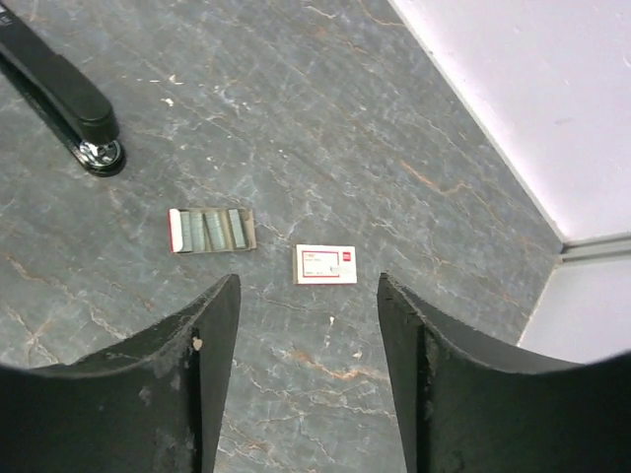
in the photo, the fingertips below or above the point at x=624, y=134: below
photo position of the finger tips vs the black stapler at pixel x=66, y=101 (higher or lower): lower
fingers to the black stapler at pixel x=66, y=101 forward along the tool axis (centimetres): 15.8
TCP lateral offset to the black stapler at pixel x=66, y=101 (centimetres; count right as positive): -16.4
